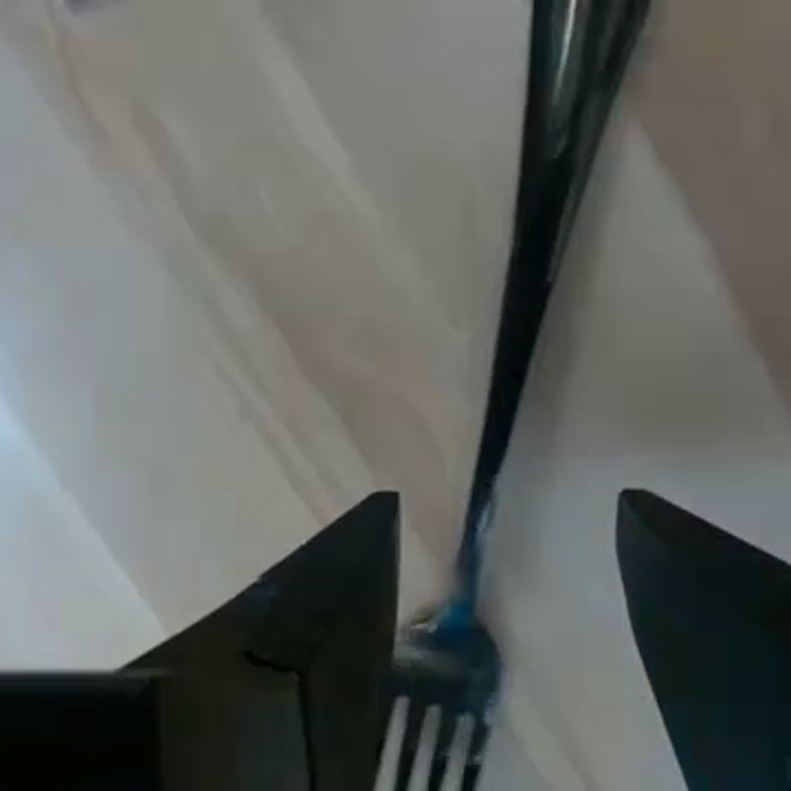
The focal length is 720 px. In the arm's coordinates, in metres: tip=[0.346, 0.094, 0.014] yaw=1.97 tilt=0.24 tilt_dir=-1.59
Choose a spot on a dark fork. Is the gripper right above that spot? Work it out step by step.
Dark fork: pixel (510, 330)
Spot straight below the gripper: (535, 468)
Error right in the picture: about -0.005 m
Error up in the picture: about 0.027 m
Picture right, in the arm's axes = (cos(yaw), sin(yaw)) = (cos(1.97), sin(1.97)) = (-0.389, 0.921)
Picture up, in the arm's axes = (-sin(yaw), cos(yaw)) = (-0.921, -0.389)
Move = error right * picture right + error up * picture up = -0.005 * (-0.389, 0.921) + 0.027 * (-0.921, -0.389) = (-0.023, -0.015) m
Goal = tip + move = (0.346, 0.094) + (-0.023, -0.015) = (0.323, 0.079) m
Length of the move = sqrt((-0.023)^2 + (-0.015)^2) = 0.027 m
Lined up (within 0.02 m)? 0.027 >= 0.02, so no
